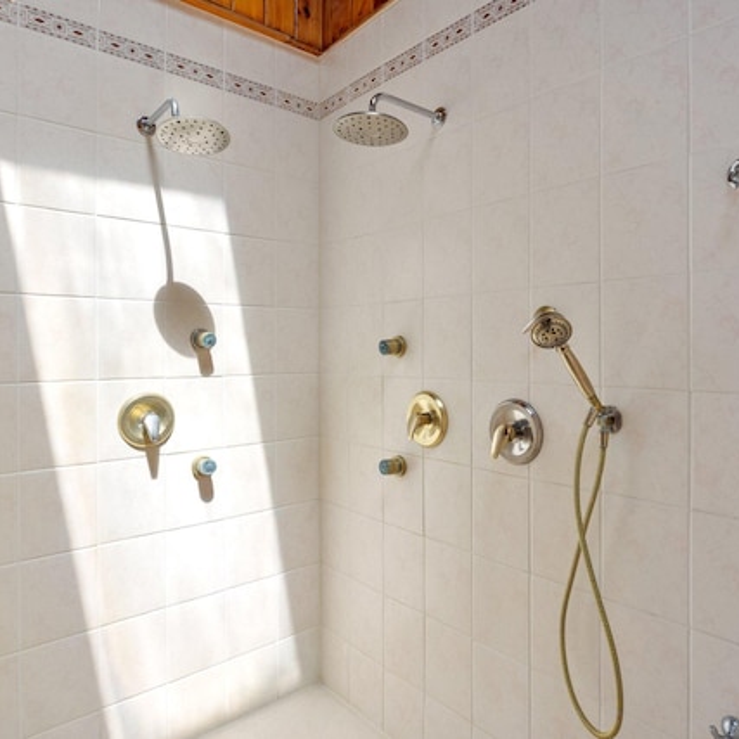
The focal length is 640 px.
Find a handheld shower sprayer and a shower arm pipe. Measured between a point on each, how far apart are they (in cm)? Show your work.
Handheld shower sprayer: pixel (559, 341), depth ≈ 107.4 cm
Shower arm pipe: pixel (409, 106), depth ≈ 133.1 cm
Offset across the image ≈ 55.9 cm
Depth offset = 133.1 − 107.4 = 25.7 cm
Total distance = √(offset across the image² + depth offset²) = √(55.9² + 25.7²) = 61.5 cm
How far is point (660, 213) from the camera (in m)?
1.037
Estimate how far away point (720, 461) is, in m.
0.980
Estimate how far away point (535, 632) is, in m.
1.211
